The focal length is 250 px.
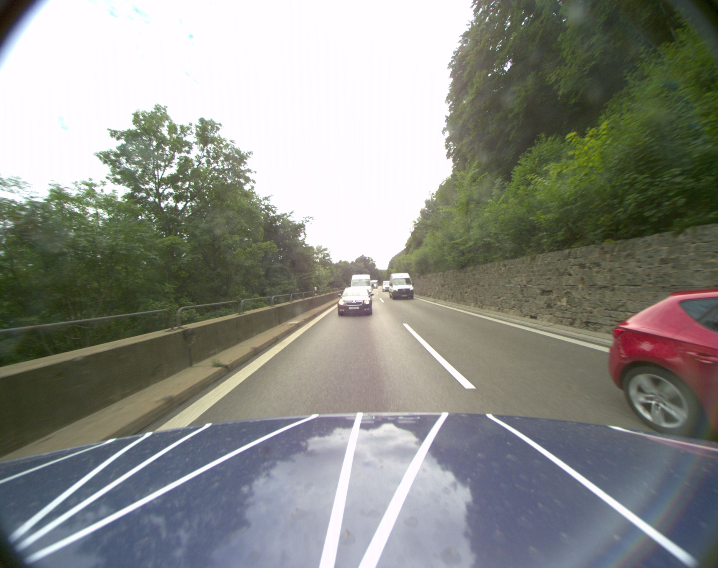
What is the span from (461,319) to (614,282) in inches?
210

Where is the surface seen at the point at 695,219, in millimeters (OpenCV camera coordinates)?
(7165, -1437, 5382)

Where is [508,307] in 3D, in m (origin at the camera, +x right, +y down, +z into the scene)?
(6.29, 0.90, 10.71)

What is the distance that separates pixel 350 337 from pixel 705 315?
6.85 meters

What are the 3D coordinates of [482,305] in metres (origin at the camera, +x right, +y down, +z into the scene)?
(6.36, 0.95, 13.08)

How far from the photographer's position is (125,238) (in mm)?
10147

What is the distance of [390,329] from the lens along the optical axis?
9.33 m

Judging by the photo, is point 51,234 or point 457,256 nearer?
point 51,234

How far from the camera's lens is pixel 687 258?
504 centimetres

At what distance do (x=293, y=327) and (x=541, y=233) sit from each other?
34.0 ft

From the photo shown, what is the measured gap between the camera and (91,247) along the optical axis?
783cm

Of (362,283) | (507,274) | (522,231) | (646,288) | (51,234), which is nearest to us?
(646,288)

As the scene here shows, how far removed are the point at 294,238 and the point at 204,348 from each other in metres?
32.0

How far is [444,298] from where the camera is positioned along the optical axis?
64.6ft

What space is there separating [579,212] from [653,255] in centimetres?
325

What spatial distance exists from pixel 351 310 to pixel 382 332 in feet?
11.9

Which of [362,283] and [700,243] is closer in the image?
[700,243]

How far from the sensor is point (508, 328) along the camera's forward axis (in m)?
8.69

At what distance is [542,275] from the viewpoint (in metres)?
9.13

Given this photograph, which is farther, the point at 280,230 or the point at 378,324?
the point at 280,230

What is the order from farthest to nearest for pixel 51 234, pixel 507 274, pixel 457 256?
1. pixel 457 256
2. pixel 507 274
3. pixel 51 234

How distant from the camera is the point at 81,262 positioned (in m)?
8.99

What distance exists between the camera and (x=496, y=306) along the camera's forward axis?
1176cm
